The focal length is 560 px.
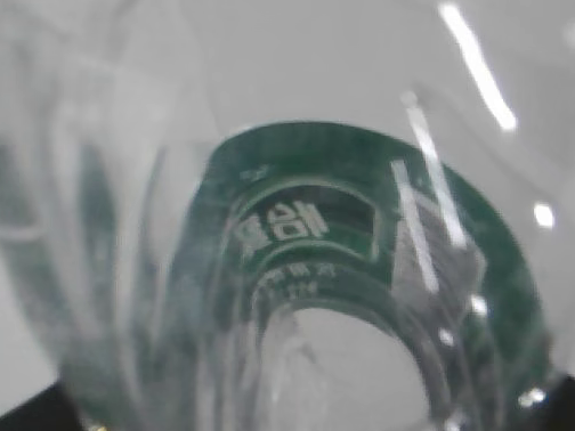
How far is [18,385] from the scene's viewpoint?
0.330m

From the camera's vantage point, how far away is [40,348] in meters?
0.358

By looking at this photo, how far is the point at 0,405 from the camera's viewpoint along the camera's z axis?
31.2 cm

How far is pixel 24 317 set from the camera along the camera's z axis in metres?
0.340
